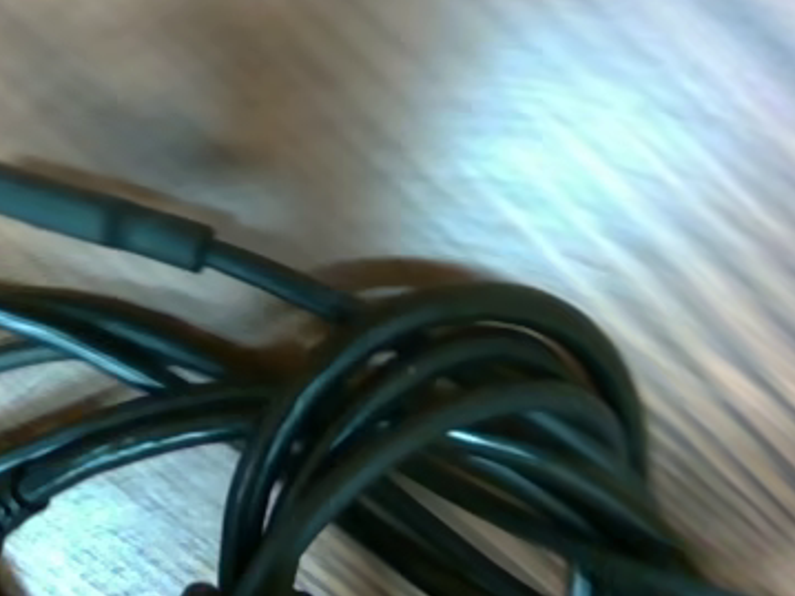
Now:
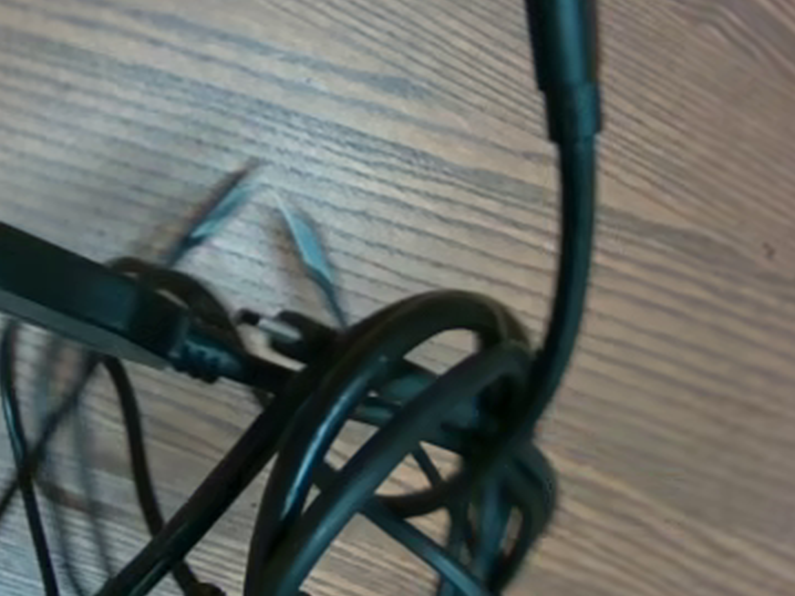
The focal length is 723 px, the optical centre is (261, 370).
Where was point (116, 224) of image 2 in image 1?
out of view
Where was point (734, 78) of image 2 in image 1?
out of view
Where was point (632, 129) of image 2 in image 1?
out of view
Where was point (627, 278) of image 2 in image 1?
out of view
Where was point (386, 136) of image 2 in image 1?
out of view
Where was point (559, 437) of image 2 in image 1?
out of view
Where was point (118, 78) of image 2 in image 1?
out of view
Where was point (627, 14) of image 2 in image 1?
out of view
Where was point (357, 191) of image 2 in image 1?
out of view
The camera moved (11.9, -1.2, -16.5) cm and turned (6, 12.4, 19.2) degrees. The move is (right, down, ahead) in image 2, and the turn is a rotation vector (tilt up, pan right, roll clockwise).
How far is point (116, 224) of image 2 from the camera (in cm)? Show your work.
Same point in image 1: out of view, so can't triangulate
Depth ~ 28.0 cm
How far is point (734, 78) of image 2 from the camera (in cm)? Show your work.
Same point in image 1: out of view, so can't triangulate
Depth ~ 32.1 cm
